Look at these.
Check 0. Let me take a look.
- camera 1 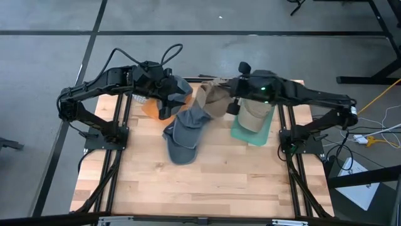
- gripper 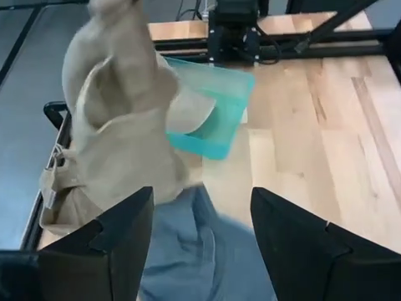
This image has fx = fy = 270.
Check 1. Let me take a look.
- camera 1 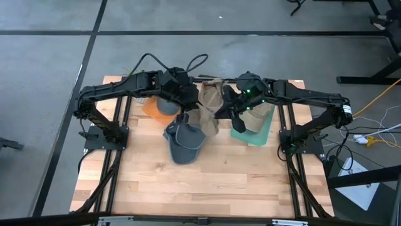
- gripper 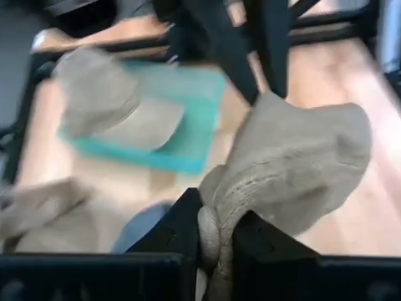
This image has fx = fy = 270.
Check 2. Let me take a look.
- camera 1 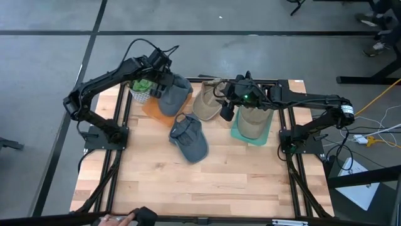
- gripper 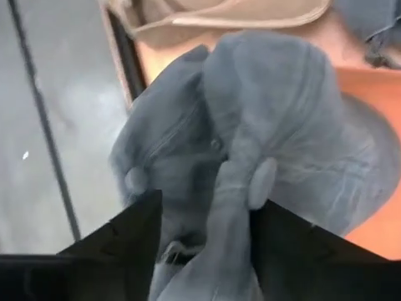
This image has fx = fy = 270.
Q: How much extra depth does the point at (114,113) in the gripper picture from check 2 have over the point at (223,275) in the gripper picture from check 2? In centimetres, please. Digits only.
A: 133.7
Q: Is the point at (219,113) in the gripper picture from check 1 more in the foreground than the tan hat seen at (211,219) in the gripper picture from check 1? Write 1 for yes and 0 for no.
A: 0
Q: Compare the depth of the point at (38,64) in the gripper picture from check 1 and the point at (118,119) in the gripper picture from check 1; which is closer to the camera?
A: point at (118,119) in the gripper picture from check 1
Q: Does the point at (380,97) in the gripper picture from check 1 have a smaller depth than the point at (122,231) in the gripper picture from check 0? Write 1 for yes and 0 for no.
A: 0
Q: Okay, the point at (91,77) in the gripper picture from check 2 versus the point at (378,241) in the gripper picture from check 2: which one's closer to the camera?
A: point at (378,241) in the gripper picture from check 2
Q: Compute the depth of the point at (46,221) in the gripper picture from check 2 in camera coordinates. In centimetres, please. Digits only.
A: 170.6
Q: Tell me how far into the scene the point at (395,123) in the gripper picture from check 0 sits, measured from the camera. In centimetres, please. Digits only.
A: 56.8
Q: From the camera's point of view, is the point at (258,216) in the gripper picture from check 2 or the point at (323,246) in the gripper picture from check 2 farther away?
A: point at (258,216) in the gripper picture from check 2
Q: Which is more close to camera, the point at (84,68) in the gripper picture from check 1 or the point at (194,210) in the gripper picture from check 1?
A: point at (194,210) in the gripper picture from check 1
